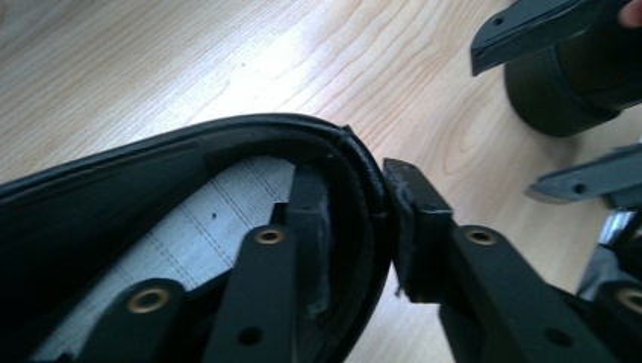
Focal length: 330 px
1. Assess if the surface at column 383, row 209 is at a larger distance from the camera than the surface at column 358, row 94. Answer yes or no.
no
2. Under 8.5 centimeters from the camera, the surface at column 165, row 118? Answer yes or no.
no
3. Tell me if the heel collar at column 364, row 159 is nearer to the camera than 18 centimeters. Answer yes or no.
yes
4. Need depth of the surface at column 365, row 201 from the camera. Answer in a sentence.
In this image, the depth of the surface at column 365, row 201 is roughly 9.3 centimeters.
